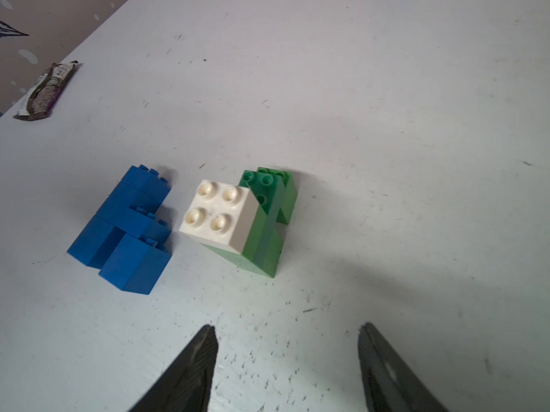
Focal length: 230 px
**Question:** What's the distance between the gripper's fingertips and the white lego brick (centimeters)? A rough figure will do.
**Answer:** 6

